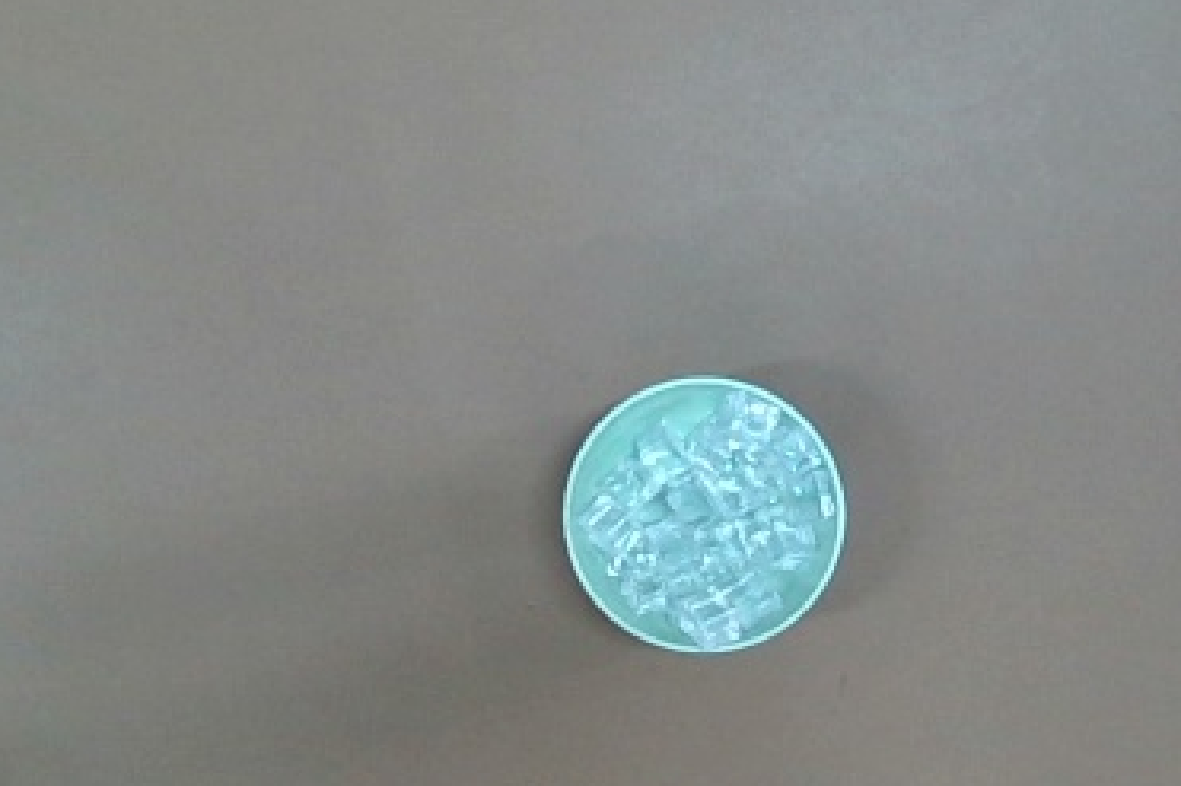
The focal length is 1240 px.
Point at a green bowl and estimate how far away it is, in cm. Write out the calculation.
Location: (711, 612)
Endpoints: (565, 517), (845, 517)
Size in pixels = 845 - 565 = 280 px
True size ≈ 13.4 cm
Depth = focal length · true size / size in pixels = 1240 · 13.4 / 280 = 59.3 cm
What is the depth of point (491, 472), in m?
0.637
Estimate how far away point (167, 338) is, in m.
0.632
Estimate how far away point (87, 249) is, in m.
0.627
